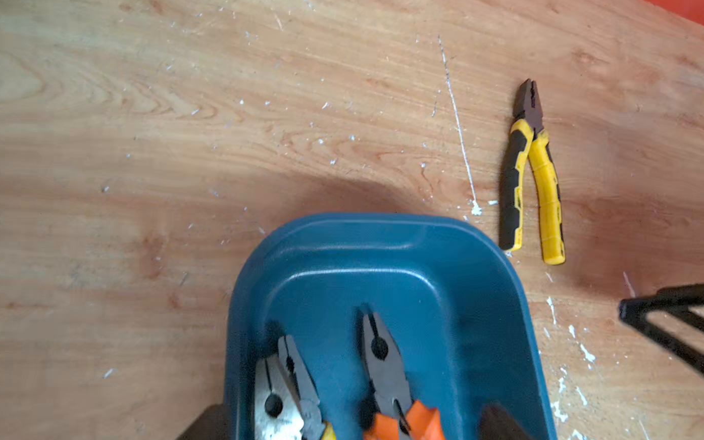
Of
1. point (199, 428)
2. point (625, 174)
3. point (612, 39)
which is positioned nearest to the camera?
point (199, 428)

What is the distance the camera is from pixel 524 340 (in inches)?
7.51

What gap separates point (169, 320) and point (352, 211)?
0.14 metres

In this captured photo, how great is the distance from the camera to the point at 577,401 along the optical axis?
0.866ft

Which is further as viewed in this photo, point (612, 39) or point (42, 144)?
point (612, 39)

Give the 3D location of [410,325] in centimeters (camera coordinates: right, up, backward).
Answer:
(4.1, -7.0, -23.8)

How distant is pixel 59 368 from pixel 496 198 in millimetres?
321

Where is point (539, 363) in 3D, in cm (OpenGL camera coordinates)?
(10.3, -7.4, -18.6)

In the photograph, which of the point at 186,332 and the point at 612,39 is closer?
the point at 186,332

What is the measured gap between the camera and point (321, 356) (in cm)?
21.2

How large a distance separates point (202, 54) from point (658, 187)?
0.48m

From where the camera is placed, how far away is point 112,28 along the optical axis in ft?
0.78

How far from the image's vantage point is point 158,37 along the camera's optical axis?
24.8cm

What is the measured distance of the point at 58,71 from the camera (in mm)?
217

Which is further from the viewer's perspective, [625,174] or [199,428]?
[625,174]

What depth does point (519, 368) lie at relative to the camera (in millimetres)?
193

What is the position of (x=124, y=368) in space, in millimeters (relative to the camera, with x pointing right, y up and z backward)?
(-123, -75, -181)

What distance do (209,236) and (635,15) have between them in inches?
25.44

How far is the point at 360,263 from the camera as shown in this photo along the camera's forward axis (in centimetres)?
23.6

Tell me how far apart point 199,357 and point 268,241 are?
0.09 m

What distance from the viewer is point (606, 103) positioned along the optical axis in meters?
0.41

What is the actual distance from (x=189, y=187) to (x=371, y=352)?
0.15 m

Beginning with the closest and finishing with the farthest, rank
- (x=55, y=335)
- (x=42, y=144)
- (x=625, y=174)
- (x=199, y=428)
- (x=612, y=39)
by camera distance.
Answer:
(x=199, y=428) → (x=55, y=335) → (x=42, y=144) → (x=625, y=174) → (x=612, y=39)
